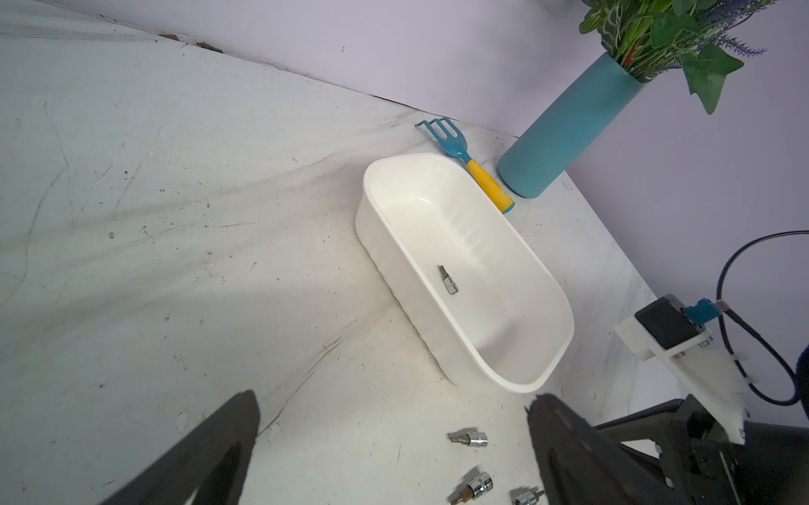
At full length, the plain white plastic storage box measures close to 245 millimetres.
